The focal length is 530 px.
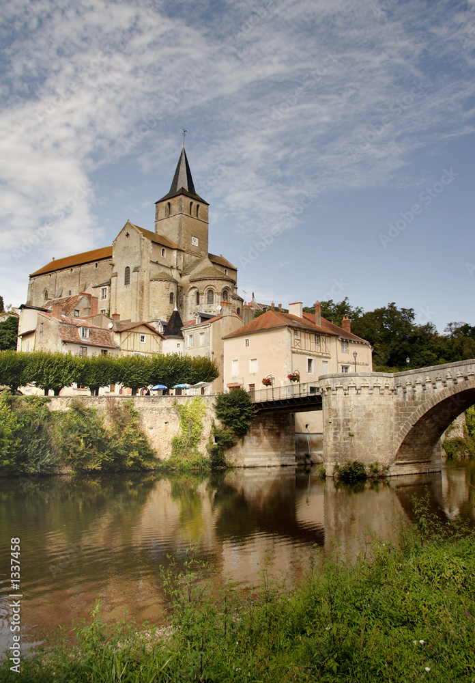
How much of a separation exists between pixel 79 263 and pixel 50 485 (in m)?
47.2

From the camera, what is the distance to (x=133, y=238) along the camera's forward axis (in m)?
57.4

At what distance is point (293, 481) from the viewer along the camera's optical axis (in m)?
25.1

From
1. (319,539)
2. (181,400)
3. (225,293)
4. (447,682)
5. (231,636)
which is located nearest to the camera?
(447,682)

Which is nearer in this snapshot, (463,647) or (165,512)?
(463,647)

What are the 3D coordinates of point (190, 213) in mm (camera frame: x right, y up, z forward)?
(-5768, 15562, 63906)

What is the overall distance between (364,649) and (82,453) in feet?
81.3

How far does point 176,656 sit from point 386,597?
2619mm

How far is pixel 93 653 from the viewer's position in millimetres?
5090

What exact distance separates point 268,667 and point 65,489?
20.5 meters

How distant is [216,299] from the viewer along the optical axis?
181 ft

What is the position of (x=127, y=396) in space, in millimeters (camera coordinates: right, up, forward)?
(-6420, -3200, 30609)

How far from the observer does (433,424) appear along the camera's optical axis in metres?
22.6

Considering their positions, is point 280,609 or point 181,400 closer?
point 280,609

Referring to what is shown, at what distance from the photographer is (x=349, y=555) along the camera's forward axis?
10.2 m

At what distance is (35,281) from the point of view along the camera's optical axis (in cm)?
7356

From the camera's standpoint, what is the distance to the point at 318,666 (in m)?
4.90

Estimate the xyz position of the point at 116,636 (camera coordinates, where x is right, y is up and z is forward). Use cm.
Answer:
(-133, -323, 576)

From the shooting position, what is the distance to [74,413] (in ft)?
94.3

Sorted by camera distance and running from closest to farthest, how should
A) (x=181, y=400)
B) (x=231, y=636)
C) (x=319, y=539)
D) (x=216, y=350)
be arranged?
(x=231, y=636), (x=319, y=539), (x=181, y=400), (x=216, y=350)

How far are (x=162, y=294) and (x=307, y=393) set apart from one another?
105 ft

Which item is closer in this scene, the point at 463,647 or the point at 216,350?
the point at 463,647

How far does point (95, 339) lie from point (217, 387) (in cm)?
1035
